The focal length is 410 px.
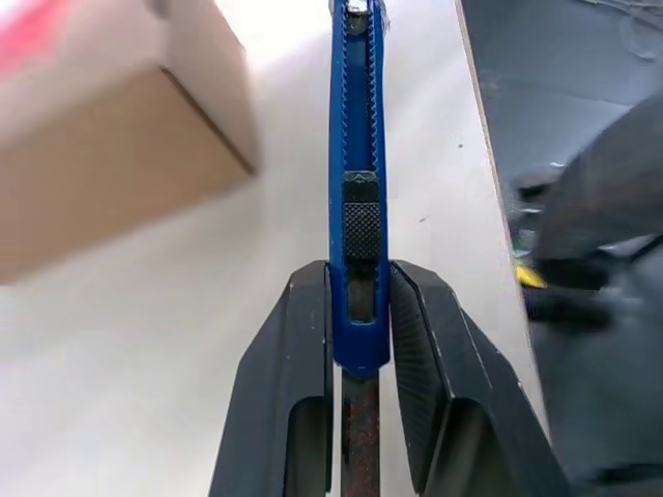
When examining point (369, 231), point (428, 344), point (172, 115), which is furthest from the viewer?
point (172, 115)

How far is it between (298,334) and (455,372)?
0.025 metres

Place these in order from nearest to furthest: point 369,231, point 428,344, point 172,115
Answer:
point 428,344 < point 369,231 < point 172,115

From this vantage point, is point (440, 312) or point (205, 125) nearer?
point (440, 312)

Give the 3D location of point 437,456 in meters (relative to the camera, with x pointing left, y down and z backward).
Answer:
(-0.017, 0.033, -0.063)

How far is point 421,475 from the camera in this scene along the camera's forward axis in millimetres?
68

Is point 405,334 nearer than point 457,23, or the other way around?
point 405,334

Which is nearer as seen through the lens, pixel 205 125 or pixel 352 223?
pixel 352 223

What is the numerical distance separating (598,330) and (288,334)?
3.109 ft

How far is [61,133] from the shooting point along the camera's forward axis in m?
0.141

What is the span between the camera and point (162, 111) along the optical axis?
0.463 feet

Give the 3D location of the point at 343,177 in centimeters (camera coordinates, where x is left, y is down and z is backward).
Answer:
(-0.3, -1.7, -10.1)

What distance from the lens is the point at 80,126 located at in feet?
0.461

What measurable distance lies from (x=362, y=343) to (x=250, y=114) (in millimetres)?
157

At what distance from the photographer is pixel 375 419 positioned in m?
0.089

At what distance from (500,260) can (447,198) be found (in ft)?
0.100

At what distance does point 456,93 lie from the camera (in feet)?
0.553

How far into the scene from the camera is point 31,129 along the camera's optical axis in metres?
0.140

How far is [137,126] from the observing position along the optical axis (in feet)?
0.475

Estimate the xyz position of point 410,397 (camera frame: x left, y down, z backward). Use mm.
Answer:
(-14, 27, -73)

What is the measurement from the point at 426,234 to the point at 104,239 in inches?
6.18

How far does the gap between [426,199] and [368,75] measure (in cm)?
5.2

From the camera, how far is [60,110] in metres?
0.136
